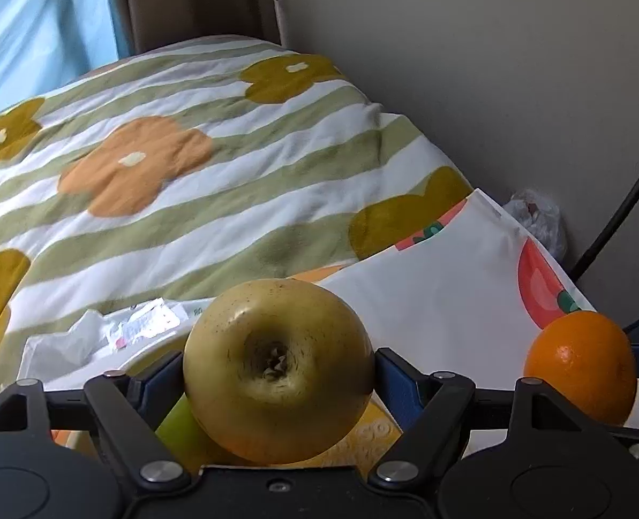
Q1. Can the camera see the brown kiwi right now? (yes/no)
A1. No.

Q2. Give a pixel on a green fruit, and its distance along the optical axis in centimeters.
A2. (180, 430), 14.3cm

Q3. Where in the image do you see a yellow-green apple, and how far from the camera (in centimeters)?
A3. (279, 372), 11.8cm

